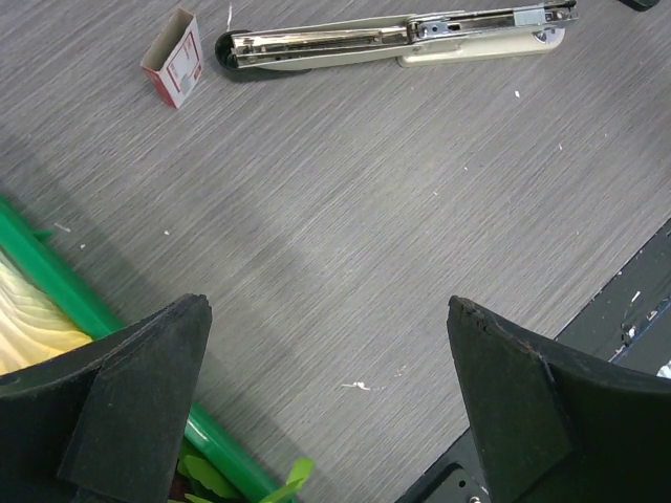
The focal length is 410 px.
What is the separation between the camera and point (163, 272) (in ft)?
0.966

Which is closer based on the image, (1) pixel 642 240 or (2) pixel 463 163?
(2) pixel 463 163

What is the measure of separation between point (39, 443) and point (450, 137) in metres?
0.332

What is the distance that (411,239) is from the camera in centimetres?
33.5

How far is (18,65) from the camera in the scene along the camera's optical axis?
0.269 metres

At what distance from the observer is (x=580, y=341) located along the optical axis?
1.231ft

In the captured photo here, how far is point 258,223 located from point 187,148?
73 mm

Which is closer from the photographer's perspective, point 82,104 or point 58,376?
point 58,376

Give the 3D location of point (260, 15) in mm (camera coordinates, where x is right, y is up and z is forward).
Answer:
(-56, 176, 300)

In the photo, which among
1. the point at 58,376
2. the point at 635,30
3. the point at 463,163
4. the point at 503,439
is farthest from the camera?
the point at 635,30

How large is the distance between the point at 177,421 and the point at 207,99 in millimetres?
243

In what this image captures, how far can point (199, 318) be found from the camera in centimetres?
13.9

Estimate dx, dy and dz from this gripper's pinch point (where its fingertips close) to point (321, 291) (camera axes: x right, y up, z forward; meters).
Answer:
(-0.008, -0.011, 0.171)

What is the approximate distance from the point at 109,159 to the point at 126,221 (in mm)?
44

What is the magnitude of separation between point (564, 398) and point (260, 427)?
0.281 m

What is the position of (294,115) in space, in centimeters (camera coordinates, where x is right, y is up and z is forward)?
(-3.2, 10.4, 30.9)

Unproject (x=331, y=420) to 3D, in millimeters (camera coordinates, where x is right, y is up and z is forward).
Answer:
(-4, -133, 328)

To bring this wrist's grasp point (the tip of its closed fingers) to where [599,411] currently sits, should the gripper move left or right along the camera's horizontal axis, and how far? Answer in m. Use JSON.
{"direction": "right", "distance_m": 0.046}

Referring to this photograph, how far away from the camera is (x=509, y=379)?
99mm

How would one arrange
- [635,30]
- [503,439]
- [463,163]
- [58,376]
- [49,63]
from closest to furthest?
[58,376]
[503,439]
[49,63]
[463,163]
[635,30]

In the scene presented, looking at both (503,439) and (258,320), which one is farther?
(258,320)

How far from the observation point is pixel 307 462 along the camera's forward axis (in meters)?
0.237

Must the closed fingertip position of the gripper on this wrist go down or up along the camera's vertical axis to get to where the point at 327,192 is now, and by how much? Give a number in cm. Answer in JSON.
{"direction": "up", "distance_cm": 6.6}

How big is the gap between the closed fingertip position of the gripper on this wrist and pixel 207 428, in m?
0.152

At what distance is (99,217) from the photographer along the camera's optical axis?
0.283 metres

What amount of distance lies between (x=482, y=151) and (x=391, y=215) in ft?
0.319

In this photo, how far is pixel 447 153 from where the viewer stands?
1.108 ft
